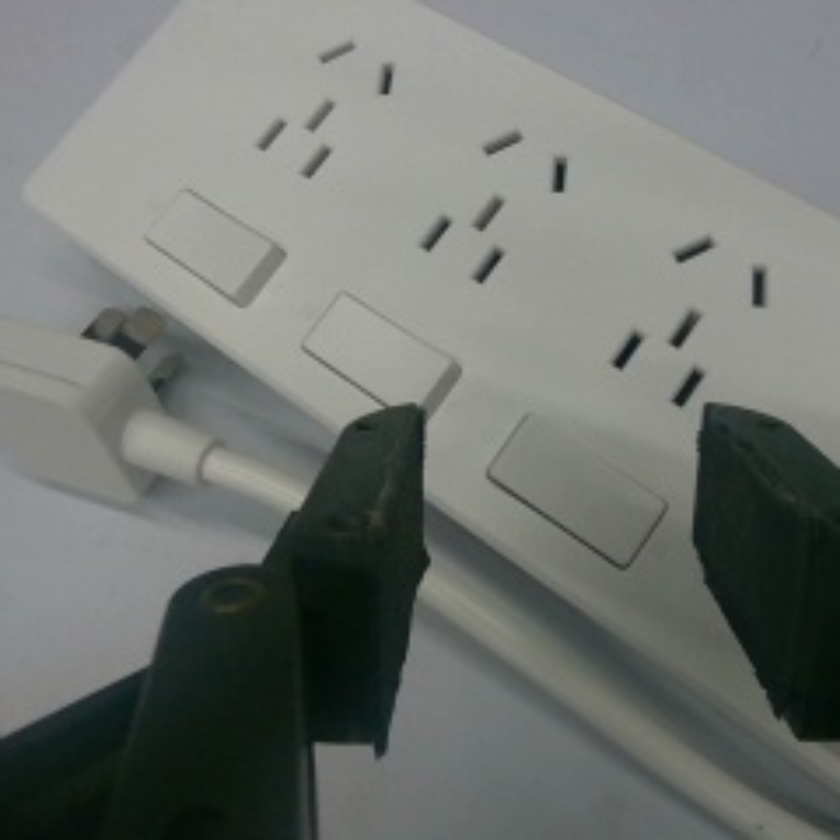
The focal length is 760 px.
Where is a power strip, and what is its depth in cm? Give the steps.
Location: (432, 236)
Endpoints: (466, 527), (708, 159)
Size in pixels = √((708 - 466)² + (527 - 159)²) = 440 px
Real size ≈ 8.2 cm
Depth = focal length · real size / size in pixels = 760 · 8.2 / 440 = 14.2 cm
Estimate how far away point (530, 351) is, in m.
0.14
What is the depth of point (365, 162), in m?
0.15
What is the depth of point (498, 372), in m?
0.14
